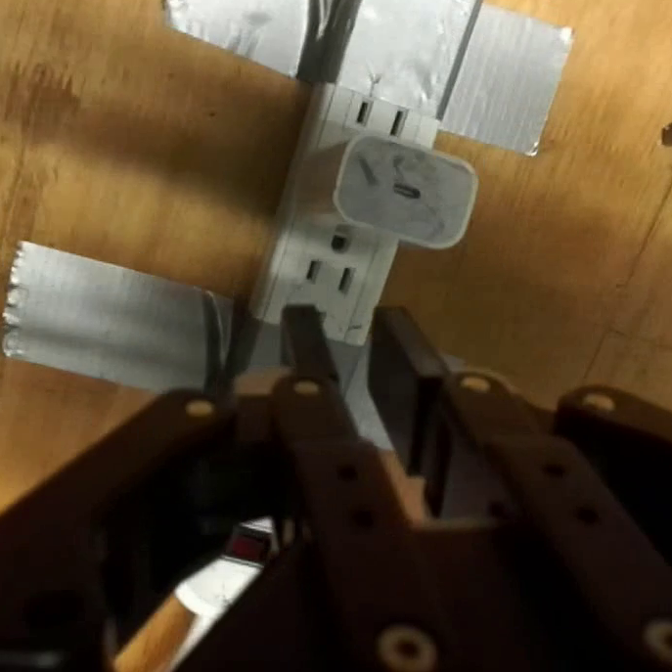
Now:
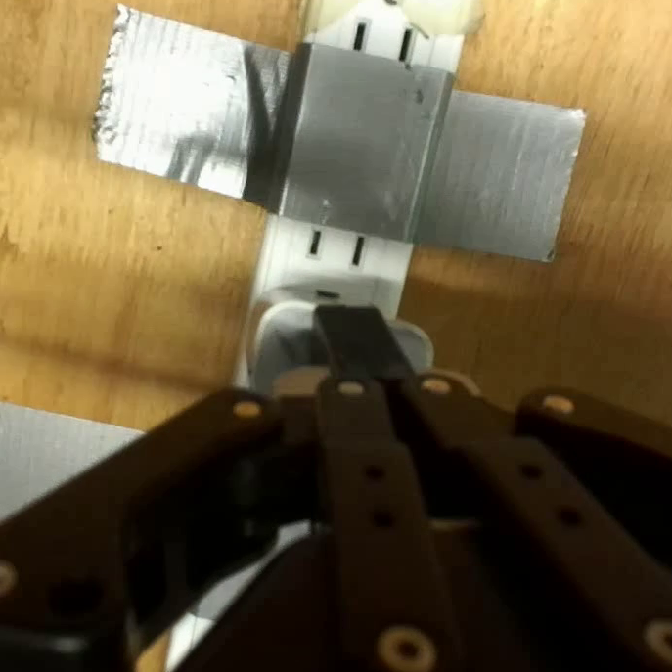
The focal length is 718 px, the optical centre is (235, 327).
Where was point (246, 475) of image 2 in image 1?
on the gripper
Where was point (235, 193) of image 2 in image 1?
[287, 69]
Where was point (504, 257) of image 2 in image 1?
[498, 149]
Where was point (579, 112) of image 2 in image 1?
[569, 32]
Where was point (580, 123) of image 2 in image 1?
[569, 41]
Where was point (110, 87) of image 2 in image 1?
out of view
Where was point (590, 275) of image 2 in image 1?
[562, 169]
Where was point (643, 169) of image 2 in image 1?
[610, 85]
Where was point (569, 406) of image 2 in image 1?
on the gripper
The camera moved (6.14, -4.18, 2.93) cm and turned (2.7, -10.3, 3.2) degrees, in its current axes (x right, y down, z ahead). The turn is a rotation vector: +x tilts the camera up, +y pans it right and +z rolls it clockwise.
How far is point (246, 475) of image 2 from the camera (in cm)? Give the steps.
In image 1: it moves with the camera, so can't triangulate
Estimated depth ≈ 11.8 cm
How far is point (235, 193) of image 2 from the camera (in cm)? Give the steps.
In image 1: (287, 69)
Lens distortion: small
Corrected for the turn = (287, 69) rotated by (-2.7, 10.3, -3.2) degrees = (404, 94)
Parallax in x = 404 - 235 = 169 px
Pixels from centre = 404 - 235 = 169 px
Depth = (focal length · move right - pixels from centre · move ahead) / parallax = (718 · 6.14 - 169 · 2.93) / 169 = (4408.52 - 495.17) / 169 = 3913.35 / 169 = 23.2 cm
